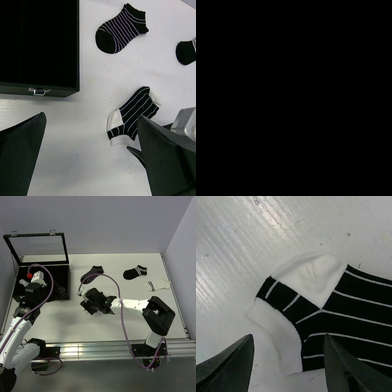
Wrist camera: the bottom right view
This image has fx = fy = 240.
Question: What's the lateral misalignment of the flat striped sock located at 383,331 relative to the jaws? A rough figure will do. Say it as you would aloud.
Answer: right by eight centimetres

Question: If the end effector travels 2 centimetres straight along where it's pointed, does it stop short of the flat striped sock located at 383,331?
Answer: yes

